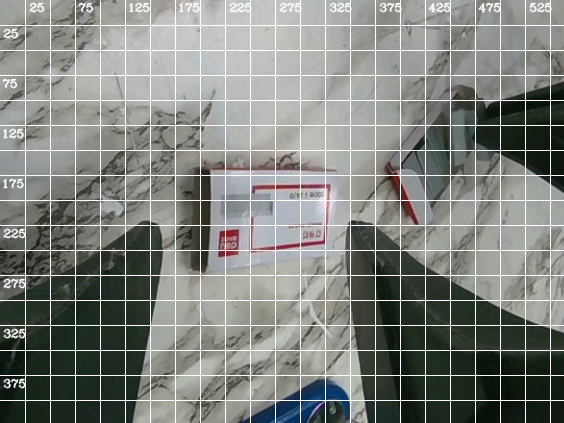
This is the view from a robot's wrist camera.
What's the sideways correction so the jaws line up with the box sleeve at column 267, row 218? 0.2 centimetres right
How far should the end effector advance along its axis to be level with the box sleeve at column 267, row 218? 3.9 centimetres
